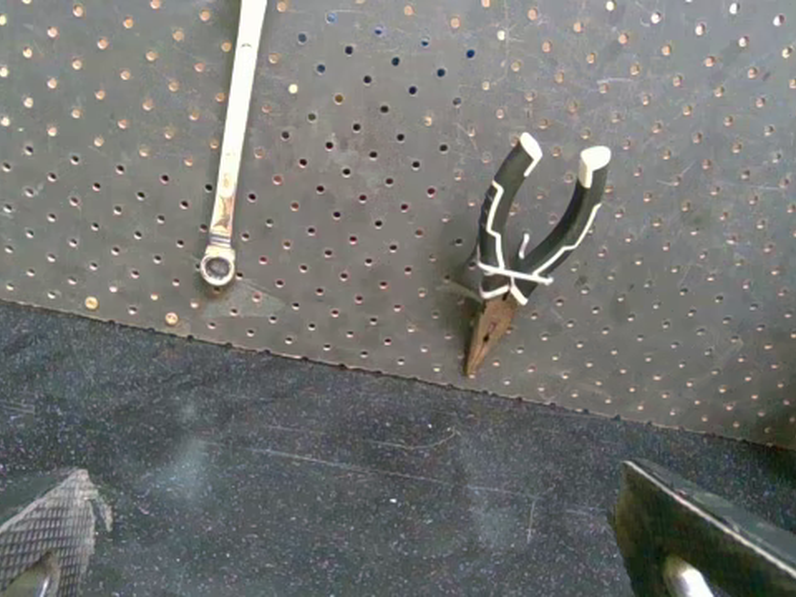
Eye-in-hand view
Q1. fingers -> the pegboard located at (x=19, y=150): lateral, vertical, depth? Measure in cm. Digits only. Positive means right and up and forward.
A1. -20.4, +1.3, +23.5

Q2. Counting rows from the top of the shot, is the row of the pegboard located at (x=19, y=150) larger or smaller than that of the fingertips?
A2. smaller

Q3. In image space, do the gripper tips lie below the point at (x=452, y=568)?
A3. no

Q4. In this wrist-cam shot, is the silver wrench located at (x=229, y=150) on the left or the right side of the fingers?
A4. left

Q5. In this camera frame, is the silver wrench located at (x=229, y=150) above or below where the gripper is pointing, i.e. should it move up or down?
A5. up

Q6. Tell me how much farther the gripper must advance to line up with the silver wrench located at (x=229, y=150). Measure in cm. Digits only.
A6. 23.8

